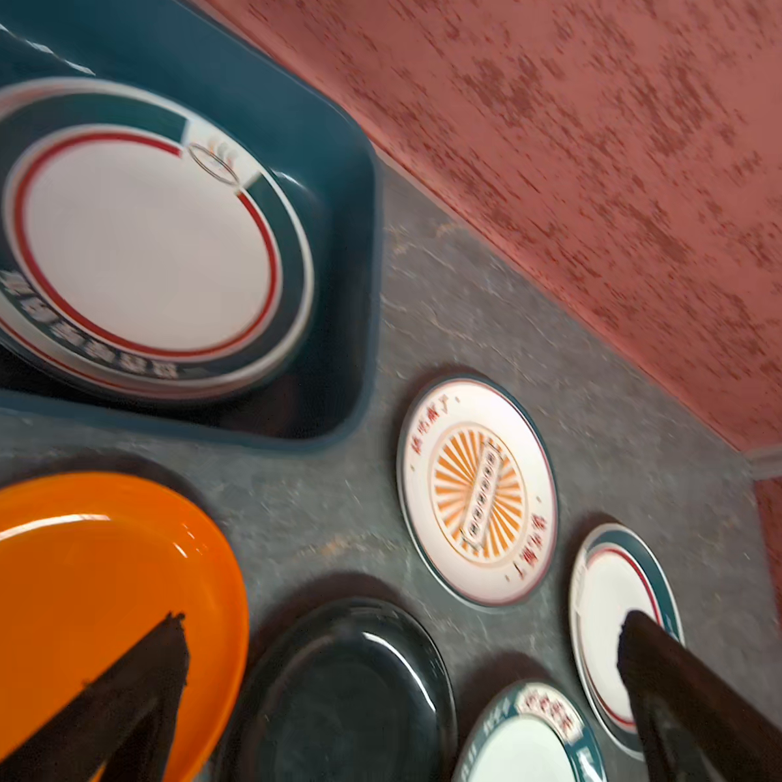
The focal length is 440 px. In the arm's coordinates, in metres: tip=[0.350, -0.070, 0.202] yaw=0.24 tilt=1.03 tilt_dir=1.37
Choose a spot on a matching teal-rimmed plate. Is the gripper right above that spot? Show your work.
Matching teal-rimmed plate: at (123, 240)
Spot straight below the gripper: (198, 619)
Gap right in the picture ~ -0.077 m
Gap up in the picture ~ 0.193 m
Picture right, in the arm's axes = (cos(yaw), sin(yaw)) = (cos(0.24), sin(0.24)) = (0.971, 0.238)
Picture up, in the arm's axes = (-sin(yaw), cos(yaw)) = (-0.238, 0.971)
Move = gap right * picture right + gap up * picture up = -0.077 * (0.971, 0.238) + 0.193 * (-0.238, 0.971) = (-0.121, 0.169) m
Target = tip + move = (0.350, -0.070) + (-0.121, 0.169) = (0.229, 0.099) m
Distance to move = sqrt((-0.121)**2 + 0.169**2) = 0.208 m
Lined up (within 0.02 m)? 0.208 >= 0.02, so no
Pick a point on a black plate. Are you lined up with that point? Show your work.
Black plate: at (345, 709)
Spot straight below the gripper: (198, 619)
Gap right in the picture ~ 0.091 m
Gap up in the picture ~ -0.048 m
Picture right, in the arm's axes = (cos(yaw), sin(yaw)) = (cos(0.24), sin(0.24)) = (0.971, 0.238)
Picture up, in the arm's axes = (-sin(yaw), cos(yaw)) = (-0.238, 0.971)
Move = gap right * picture right + gap up * picture up = 0.091 * (0.971, 0.238) + (-0.048) * (-0.238, 0.971) = (0.100, -0.025) m
Target = tip + move = (0.350, -0.070) + (0.100, -0.025) = (0.450, -0.095) m
Distance to move = sqrt(0.100**2 + (-0.025)**2) = 0.103 m
Lined up (within 0.02 m)? 0.103 >= 0.02, so no
